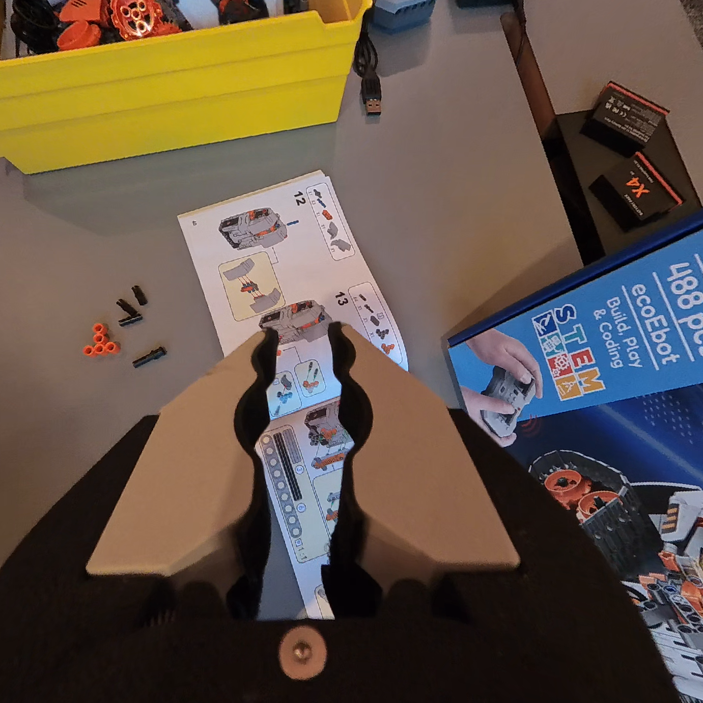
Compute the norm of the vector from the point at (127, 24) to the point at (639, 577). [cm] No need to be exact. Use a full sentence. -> As the crow flies, the point at (127, 24) to the point at (639, 577) is 51 centimetres.
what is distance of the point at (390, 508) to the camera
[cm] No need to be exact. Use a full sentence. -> From the lens, the point at (390, 508) is about 7 centimetres away.
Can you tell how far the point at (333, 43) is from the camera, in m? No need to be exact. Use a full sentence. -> Measured from the camera, the point at (333, 43) is 0.28 metres away.
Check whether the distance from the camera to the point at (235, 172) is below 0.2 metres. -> No.
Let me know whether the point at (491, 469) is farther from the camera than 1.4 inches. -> Yes.
